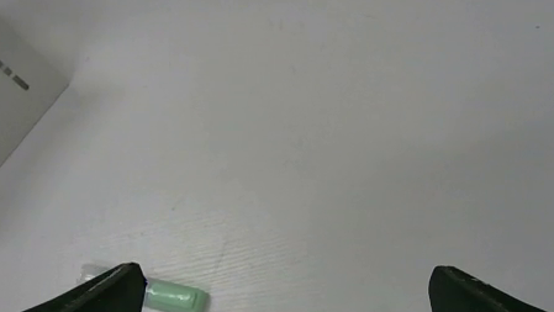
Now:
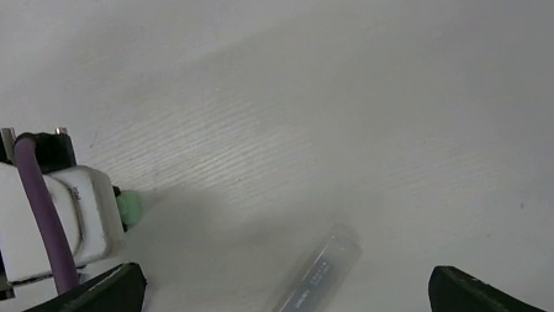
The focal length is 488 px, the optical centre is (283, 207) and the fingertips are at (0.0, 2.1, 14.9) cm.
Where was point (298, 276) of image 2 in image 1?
out of view
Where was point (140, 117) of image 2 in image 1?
[223, 192]
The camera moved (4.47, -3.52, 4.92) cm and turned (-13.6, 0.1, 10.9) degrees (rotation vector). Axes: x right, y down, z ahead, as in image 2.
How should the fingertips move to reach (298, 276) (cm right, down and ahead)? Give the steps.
In image 1: out of view, so can't triangulate
Depth ~ 34.0 cm
Right of the camera = (x - centre x) * depth / focal length = (298 - 283) * 34.0 / 488 = 1.0 cm
Down from the camera = (y - centre y) * depth / focal length = (276 - 207) * 34.0 / 488 = 4.8 cm
Offset = (right, down, depth) - fingertips = (1.0, 4.8, 34.0) - (0.0, 2.1, 14.9) = (1.0, 2.7, 19.1) cm
Between the fingers? no
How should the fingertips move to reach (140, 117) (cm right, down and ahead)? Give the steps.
In image 1: (223, 192)
Lens distortion: small
Corrected for the turn = (223, 192) rotated by (13.6, -0.1, -10.9) degrees = (207, 86)
Disparity in x = 207 - 140 = 67 px
Pixels from centre = 207 - 283 = -76 px
Depth = (focal length * move right - pixels from centre * move ahead) / disparity = (488 * 4.47 - (-76) * 4.92) / 67 = (2181.36 - (-373.92)) / 67 = 2555.28 / 67 = 38.1 cm
Right of the camera = (x - centre x) * depth / focal length = (140 - 283) * 38.1 / 488 = -11.2 cm
Down from the camera = (y - centre y) * depth / focal length = (117 - 207) * 38.1 / 488 = -7.0 cm
Offset = (right, down, depth) - fingertips = (-11.2, -7.0, 38.1) - (0.0, 2.1, 14.9) = (-11.2, -9.1, 23.2) cm
Between the fingers? no
